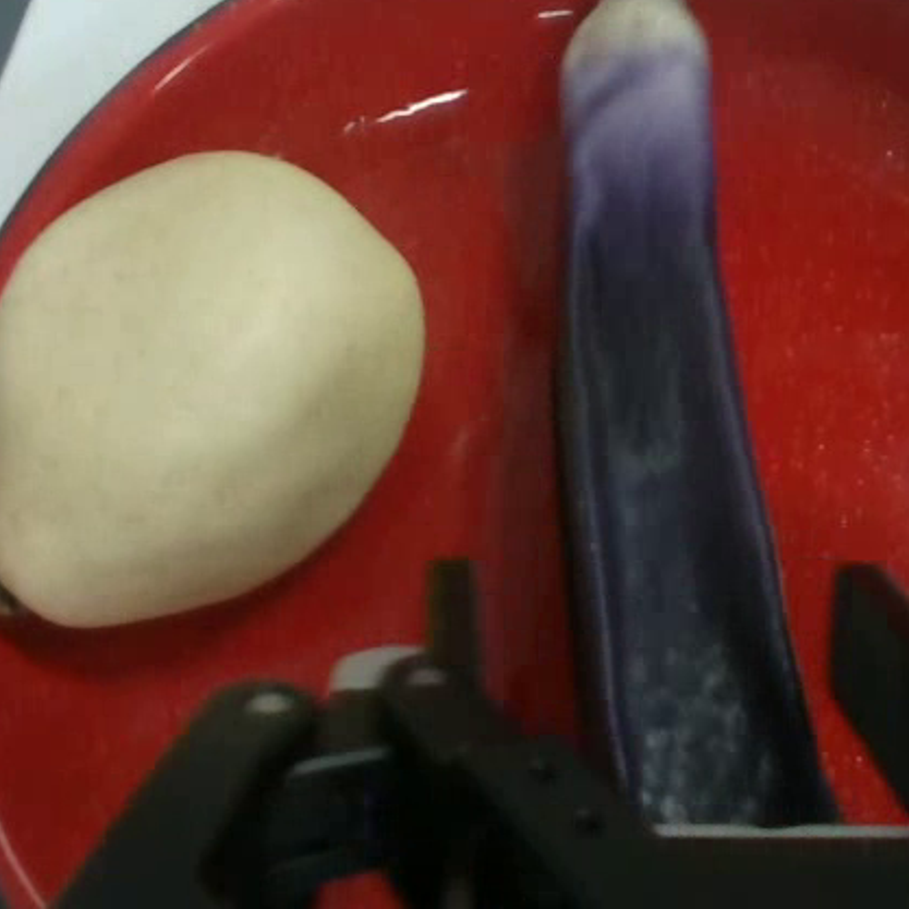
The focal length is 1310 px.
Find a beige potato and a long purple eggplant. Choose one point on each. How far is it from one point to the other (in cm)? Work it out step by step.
Beige potato: at (186, 389), depth ≈ 20.7 cm
Long purple eggplant: at (663, 410), depth ≈ 22.3 cm
Gap in the image plane ≈ 7.8 cm
Depth gap = 22.3 - 20.7 = 1.6 cm
Distance = √(gap in the image plane² + depth gap²) = √(7.8² + 1.6²) = 8.0 cm
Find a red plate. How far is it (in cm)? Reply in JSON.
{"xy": [894, 149], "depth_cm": 26.4}
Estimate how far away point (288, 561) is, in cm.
23.2
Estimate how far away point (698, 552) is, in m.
0.211
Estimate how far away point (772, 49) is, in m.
0.274
